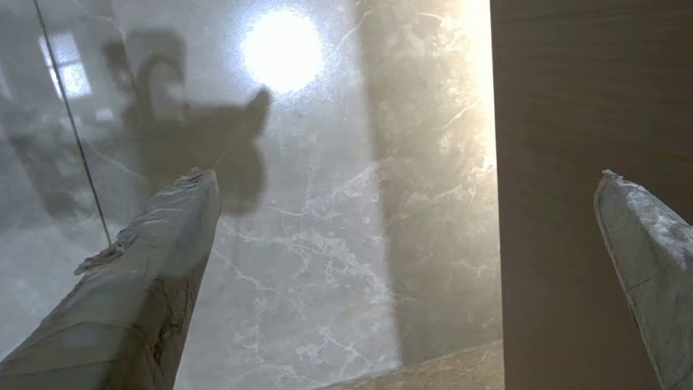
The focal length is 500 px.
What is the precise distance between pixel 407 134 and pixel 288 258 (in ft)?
0.73

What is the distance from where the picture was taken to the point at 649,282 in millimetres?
90

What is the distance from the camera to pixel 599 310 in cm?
34.4

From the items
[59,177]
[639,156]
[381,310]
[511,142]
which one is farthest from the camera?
[381,310]

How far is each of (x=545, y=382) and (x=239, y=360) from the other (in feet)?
1.35

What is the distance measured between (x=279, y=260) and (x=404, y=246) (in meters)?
0.17

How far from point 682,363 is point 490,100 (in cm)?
61.9

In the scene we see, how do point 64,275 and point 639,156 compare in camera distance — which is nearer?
point 639,156

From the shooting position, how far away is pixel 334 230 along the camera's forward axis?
66.1 centimetres

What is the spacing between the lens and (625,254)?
0.10m

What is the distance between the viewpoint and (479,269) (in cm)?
73.2

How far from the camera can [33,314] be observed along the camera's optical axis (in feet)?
2.01

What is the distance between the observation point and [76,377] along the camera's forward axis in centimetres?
6.5

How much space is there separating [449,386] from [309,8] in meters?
0.53

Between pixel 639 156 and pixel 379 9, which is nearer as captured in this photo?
pixel 639 156

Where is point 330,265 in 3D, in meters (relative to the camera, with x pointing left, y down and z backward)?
(0.021, 0.095, -0.672)

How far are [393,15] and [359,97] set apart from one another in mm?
105

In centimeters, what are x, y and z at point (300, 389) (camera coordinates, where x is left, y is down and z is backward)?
(6.6, 28.1, -71.1)

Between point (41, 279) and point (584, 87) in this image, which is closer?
point (584, 87)

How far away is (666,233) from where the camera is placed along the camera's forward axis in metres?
0.09

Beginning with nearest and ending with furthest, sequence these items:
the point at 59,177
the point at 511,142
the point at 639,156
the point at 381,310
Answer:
the point at 639,156, the point at 511,142, the point at 59,177, the point at 381,310

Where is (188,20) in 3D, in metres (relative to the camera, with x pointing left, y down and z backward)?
(0.172, -0.190, -0.563)

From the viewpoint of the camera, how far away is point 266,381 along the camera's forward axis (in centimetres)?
69.7
